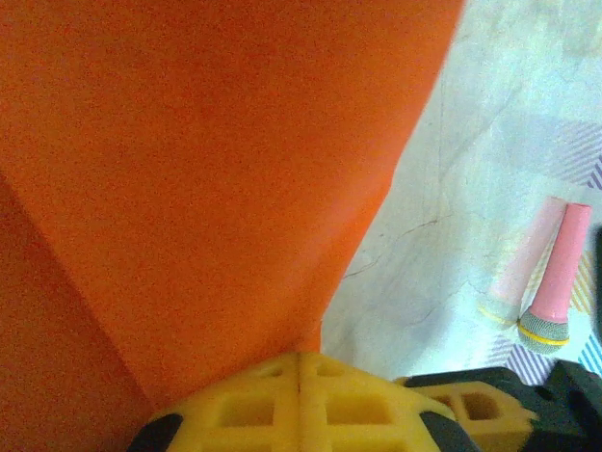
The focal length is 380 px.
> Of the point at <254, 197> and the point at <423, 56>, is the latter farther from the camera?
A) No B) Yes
B) Yes
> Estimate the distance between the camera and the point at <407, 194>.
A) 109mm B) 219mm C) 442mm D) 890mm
A) 109mm
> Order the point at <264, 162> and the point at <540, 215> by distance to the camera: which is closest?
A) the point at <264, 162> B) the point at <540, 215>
A) the point at <264, 162>
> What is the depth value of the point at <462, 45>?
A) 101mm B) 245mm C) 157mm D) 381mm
A) 101mm
